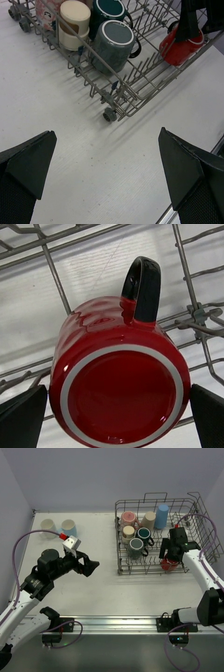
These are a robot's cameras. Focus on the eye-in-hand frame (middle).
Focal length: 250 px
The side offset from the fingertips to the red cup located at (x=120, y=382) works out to 0.1 inches right.
